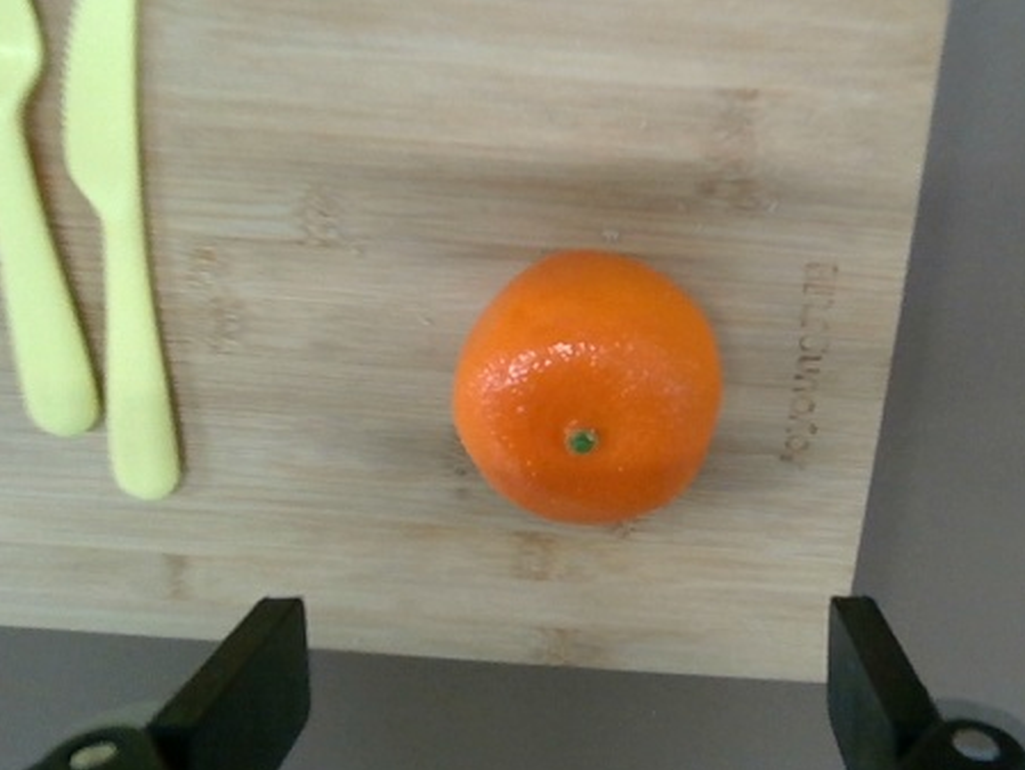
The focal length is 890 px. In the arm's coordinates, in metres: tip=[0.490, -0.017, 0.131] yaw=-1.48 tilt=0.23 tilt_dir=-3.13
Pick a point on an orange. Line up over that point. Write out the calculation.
Orange: at (585, 398)
Going straight down, the gripper lands at: (589, 449)
Error right in the picture ≈ 0.000 m
Error up in the picture ≈ 0.014 m
Picture right, in the arm's axes = (cos(yaw), sin(yaw)) = (cos(-1.48), sin(-1.48)) = (0.091, -0.996)
Picture up, in the arm's axes = (-sin(yaw), cos(yaw)) = (0.996, 0.091)
Move = error right × picture right + error up × picture up = 0.000 × (0.091, -0.996) + 0.014 × (0.996, 0.091) = (0.014, 0.001) m
Goal = tip + move = (0.490, -0.017) + (0.014, 0.001) = (0.504, -0.016) m
Length of the move = √(0.014² + 0.001²) = 0.014 m
Lined up before the move (within 0.02 m)? 0.014 < 0.02, so yes
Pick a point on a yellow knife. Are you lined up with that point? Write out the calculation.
Yellow knife: at (103, 147)
Going straight down, the gripper lands at: (589, 449)
Error right in the picture ≈ -0.142 m
Error up in the picture ≈ 0.071 m
Picture right, in the arm's axes = (cos(yaw), sin(yaw)) = (cos(-1.48), sin(-1.48)) = (0.091, -0.996)
Picture up, in the arm's axes = (-sin(yaw), cos(yaw)) = (0.996, 0.091)
Move = error right × picture right + error up × picture up = -0.142 × (0.091, -0.996) + 0.071 × (0.996, 0.091) = (0.058, 0.148) m
Goal = tip + move = (0.490, -0.017) + (0.058, 0.148) = (0.548, 0.131) m
Length of the move = √(0.058² + 0.148²) = 0.159 m
Lined up (within 0.02 m)? 0.159 ≥ 0.02, so no
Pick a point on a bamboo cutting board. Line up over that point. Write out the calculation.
Bamboo cutting board: at (386, 117)
Going straight down, the gripper lands at: (589, 449)
Error right in the picture ≈ -0.059 m
Error up in the picture ≈ 0.077 m
Picture right, in the arm's axes = (cos(yaw), sin(yaw)) = (cos(-1.48), sin(-1.48)) = (0.091, -0.996)
Picture up, in the arm's axes = (-sin(yaw), cos(yaw)) = (0.996, 0.091)
Move = error right × picture right + error up × picture up = -0.059 × (0.091, -0.996) + 0.077 × (0.996, 0.091) = (0.071, 0.066) m
Goal = tip + move = (0.490, -0.017) + (0.071, 0.066) = (0.561, 0.049) m
Length of the move = √(0.071² + 0.066²) = 0.097 m
Lined up before the move (within 0.02 m)? 0.097 ≥ 0.02, so no
